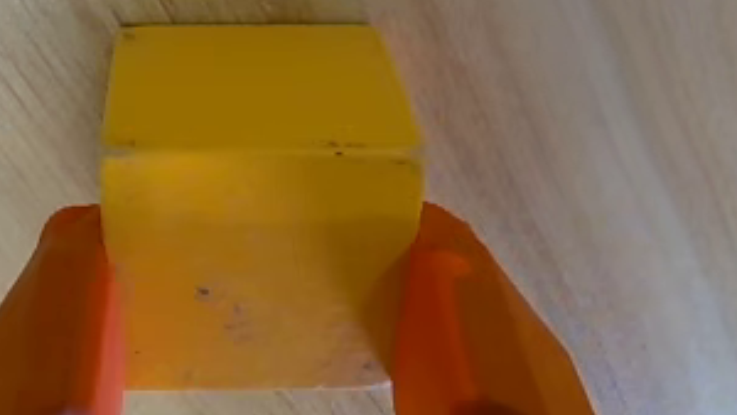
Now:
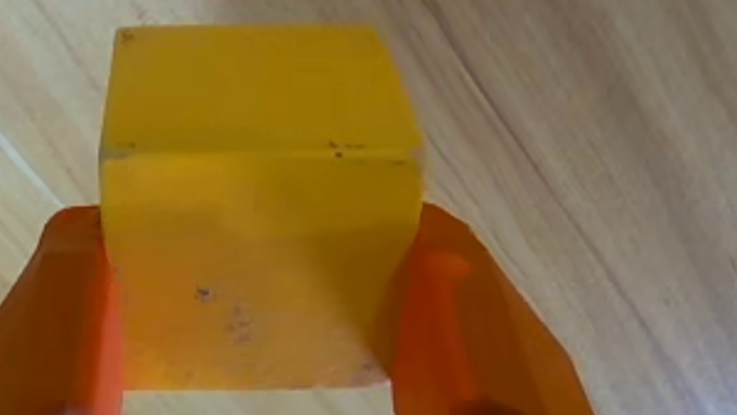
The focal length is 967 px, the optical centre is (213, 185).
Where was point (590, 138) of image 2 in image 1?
hidden
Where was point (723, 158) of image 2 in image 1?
hidden
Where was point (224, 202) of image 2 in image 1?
moved
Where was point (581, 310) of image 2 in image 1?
out of view
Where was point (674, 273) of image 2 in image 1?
out of view
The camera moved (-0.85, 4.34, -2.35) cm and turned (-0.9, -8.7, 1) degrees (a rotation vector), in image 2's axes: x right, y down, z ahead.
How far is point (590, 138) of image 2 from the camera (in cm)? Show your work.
Match in image 1: hidden, so can't triangulate
Depth ≈ 20.4 cm
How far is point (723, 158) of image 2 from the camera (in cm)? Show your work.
Match in image 1: hidden, so can't triangulate
Depth ≈ 20.3 cm
